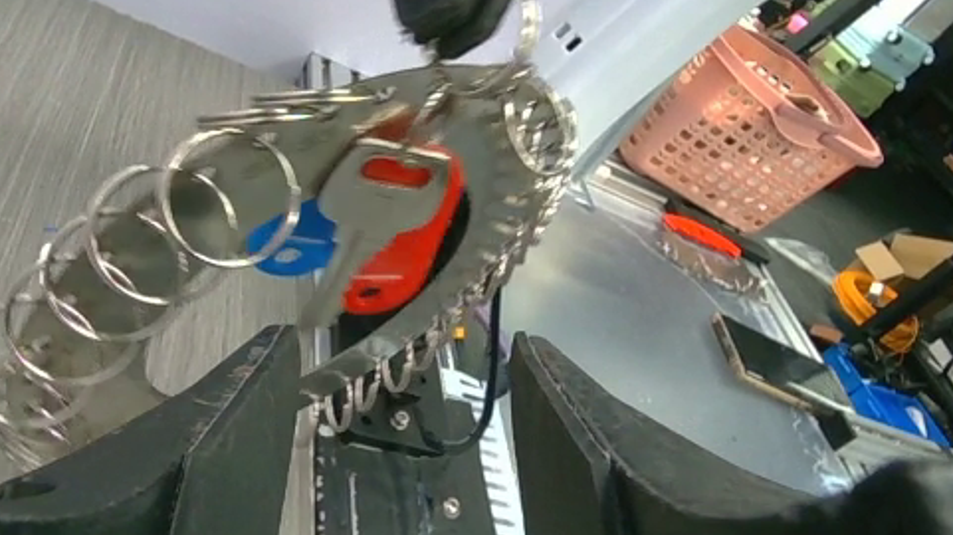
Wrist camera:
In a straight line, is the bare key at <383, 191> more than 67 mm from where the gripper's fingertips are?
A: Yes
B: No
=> B
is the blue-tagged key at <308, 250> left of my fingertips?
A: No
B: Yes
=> B
